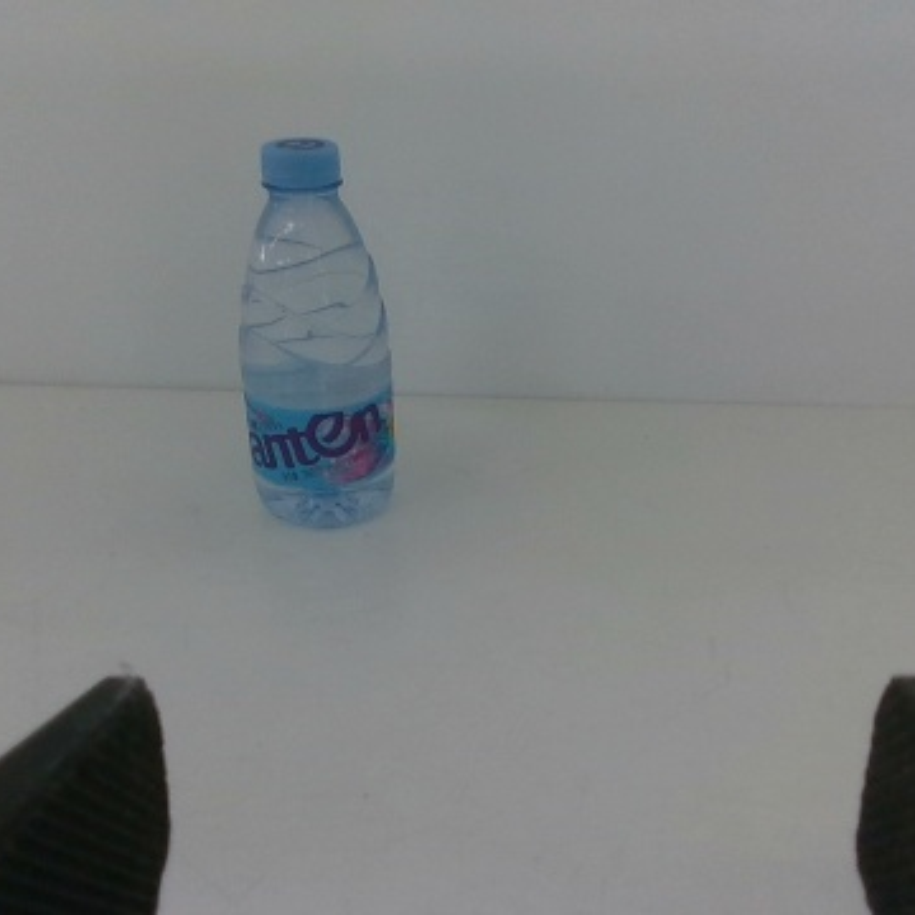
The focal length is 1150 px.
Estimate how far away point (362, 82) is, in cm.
57.6
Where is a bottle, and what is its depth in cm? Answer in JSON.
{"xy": [316, 364], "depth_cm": 48.4}
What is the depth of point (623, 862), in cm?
34.1
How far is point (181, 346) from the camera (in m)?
0.655
